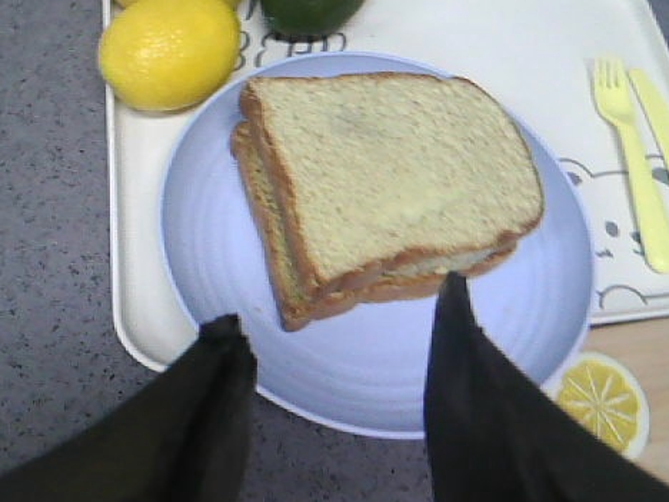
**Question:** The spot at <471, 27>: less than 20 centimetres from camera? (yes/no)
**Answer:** no

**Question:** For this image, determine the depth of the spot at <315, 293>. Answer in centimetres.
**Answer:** 29.4 centimetres

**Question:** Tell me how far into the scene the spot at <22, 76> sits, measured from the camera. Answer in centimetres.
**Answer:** 37.9 centimetres

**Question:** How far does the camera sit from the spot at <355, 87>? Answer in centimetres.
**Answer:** 34.7 centimetres

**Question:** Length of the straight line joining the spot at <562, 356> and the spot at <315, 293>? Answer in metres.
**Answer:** 0.124 metres

